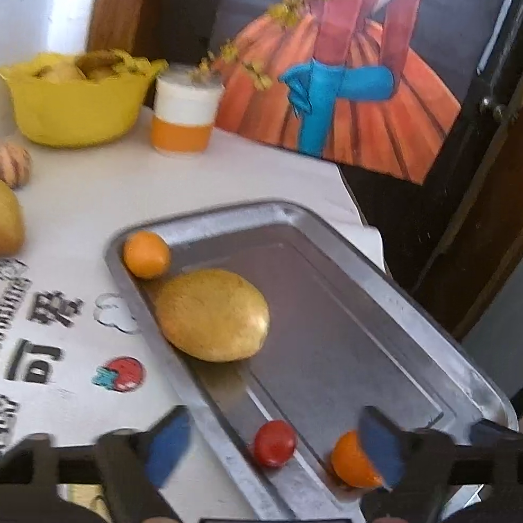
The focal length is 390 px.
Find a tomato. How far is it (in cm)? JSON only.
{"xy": [276, 440], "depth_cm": 19.3}
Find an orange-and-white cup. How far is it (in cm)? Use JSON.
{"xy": [185, 105], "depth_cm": 39.9}
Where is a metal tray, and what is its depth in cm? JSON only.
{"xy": [349, 342], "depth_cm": 28.4}
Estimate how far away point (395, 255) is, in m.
1.087
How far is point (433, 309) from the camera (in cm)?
105.2
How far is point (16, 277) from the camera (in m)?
0.243
